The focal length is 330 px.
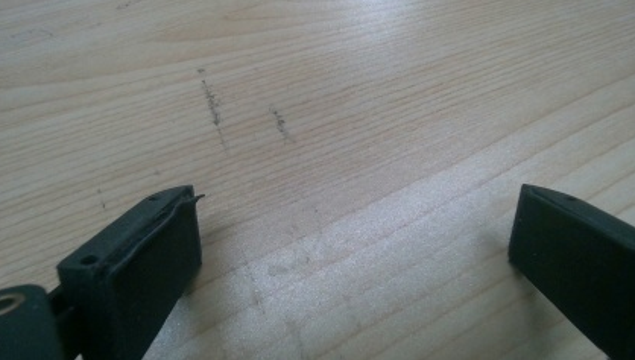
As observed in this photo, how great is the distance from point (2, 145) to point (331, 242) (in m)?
0.122

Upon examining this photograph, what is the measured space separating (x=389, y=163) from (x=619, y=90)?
97 millimetres

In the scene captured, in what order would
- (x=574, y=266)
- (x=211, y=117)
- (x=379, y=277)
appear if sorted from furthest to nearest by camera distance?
(x=211, y=117) → (x=379, y=277) → (x=574, y=266)

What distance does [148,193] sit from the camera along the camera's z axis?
0.108m

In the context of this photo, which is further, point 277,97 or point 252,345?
point 277,97

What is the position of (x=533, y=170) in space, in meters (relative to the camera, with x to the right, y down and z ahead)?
(0.073, -0.003, 0.111)

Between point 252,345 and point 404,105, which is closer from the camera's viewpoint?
point 252,345

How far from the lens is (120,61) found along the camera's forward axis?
0.439 feet

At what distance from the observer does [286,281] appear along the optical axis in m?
0.095

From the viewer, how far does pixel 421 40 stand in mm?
139

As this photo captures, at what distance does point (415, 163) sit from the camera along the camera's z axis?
0.369 ft

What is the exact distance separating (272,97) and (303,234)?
0.055 meters

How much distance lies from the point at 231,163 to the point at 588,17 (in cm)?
16.6

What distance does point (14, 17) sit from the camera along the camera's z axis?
14.6 centimetres

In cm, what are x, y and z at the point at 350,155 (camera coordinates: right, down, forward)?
(1.1, -0.8, 11.4)

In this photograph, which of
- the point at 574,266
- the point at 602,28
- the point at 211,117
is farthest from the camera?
the point at 602,28

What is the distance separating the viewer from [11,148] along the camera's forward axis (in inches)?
4.57

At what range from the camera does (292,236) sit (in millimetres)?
101

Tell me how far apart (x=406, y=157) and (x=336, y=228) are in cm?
3.6

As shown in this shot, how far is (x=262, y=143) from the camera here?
0.116 m

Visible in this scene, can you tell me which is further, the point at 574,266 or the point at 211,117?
the point at 211,117

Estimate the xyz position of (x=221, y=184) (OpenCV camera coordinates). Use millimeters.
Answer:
(-32, 2, 109)

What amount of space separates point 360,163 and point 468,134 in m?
0.041
